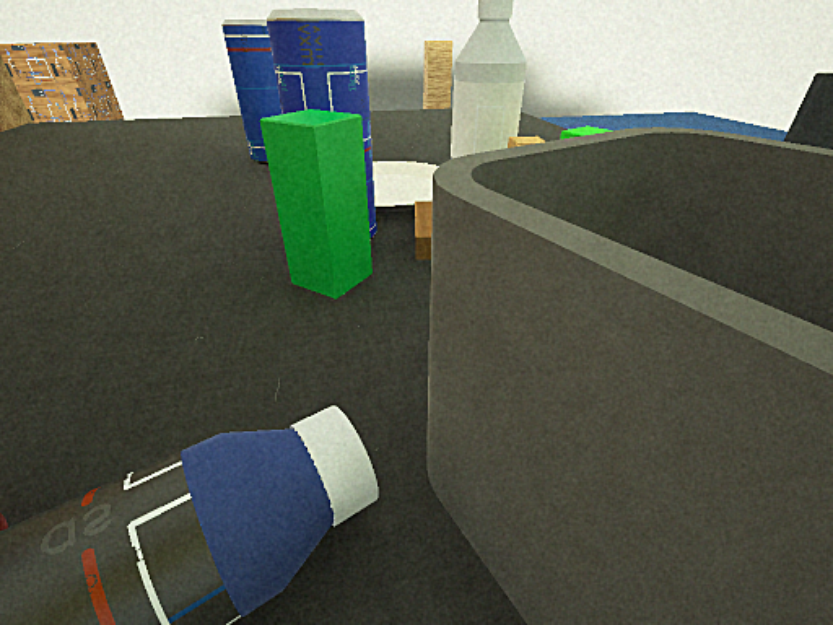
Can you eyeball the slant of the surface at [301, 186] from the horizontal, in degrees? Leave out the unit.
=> 90
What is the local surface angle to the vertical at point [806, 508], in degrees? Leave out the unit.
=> 0
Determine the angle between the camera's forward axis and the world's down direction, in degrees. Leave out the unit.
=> 56
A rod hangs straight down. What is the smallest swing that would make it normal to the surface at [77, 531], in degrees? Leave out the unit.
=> 0
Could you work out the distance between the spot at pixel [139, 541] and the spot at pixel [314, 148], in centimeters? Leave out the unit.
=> 16
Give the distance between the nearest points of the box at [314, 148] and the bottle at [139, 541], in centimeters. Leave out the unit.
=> 11
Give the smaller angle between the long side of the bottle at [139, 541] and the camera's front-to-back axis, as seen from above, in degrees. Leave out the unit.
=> 55
